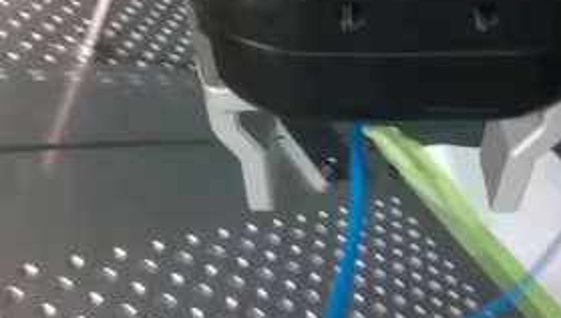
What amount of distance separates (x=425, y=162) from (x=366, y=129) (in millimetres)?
56

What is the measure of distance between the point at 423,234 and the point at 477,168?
0.480ft

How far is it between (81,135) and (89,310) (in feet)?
0.358

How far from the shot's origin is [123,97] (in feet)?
1.241

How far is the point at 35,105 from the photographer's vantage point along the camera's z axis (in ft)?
1.105

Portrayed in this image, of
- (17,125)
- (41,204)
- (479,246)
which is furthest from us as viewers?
(479,246)

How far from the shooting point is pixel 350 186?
0.411 meters

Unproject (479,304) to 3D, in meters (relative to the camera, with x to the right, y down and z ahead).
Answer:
(0.132, 0.097, 0.396)

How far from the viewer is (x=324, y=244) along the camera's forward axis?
14.38 inches

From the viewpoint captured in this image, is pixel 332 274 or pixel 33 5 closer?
pixel 332 274

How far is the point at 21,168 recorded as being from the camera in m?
0.302

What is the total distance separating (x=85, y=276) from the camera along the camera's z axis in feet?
0.898

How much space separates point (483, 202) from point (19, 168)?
0.356m

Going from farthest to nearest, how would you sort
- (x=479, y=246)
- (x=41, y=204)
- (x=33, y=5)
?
(x=479, y=246) > (x=33, y=5) > (x=41, y=204)

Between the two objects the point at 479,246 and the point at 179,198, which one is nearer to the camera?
the point at 179,198

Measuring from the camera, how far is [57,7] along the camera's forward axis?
0.413 m

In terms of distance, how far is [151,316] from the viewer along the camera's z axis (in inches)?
10.78

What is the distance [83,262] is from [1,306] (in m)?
0.040

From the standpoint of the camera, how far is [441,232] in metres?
0.437

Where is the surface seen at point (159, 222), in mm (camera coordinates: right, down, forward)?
(-61, 32, 317)

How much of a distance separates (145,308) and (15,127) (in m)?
0.117

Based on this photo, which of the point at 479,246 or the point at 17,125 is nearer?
the point at 17,125

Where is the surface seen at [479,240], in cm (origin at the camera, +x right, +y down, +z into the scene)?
(15.2, 6.2, 45.4)
